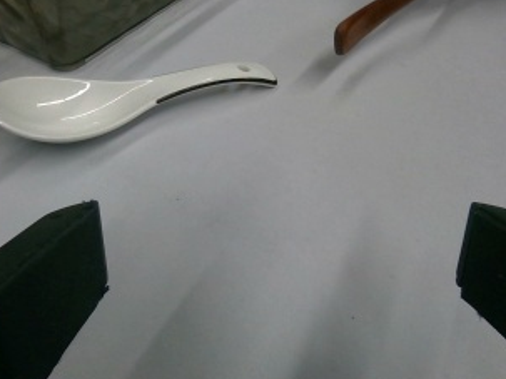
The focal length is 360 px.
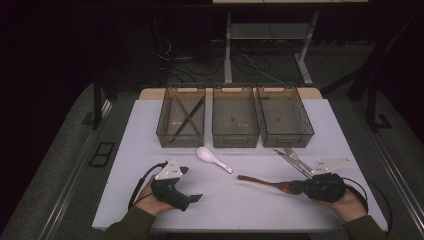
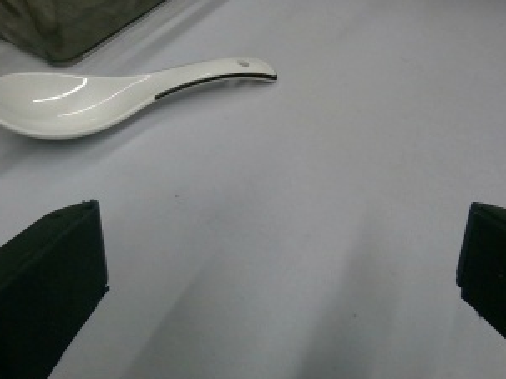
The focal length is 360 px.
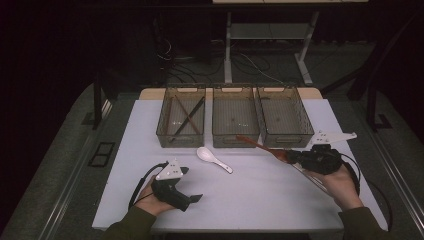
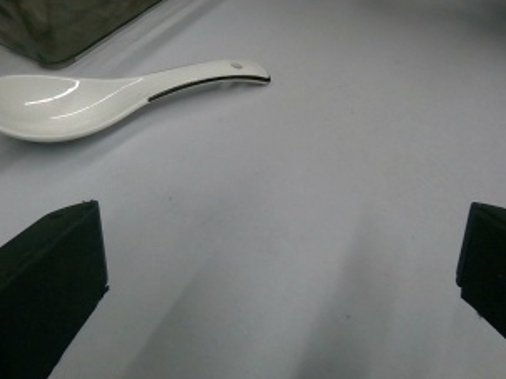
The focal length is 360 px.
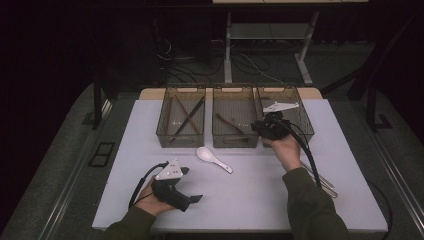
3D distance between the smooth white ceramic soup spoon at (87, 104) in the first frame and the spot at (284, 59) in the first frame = 11.6 centimetres
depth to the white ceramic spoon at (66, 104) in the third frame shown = 15.9 centimetres
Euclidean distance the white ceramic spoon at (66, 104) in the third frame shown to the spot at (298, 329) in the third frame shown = 13.5 centimetres
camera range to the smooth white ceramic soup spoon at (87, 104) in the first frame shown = 16.5 centimetres
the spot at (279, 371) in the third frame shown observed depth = 11.4 centimetres
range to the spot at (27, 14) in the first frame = 17.1 centimetres
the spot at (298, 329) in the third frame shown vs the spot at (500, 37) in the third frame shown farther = the spot at (500, 37) in the third frame shown
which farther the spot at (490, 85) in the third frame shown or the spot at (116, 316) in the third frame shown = the spot at (490, 85) in the third frame shown
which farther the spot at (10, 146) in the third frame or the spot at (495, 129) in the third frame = the spot at (495, 129) in the third frame
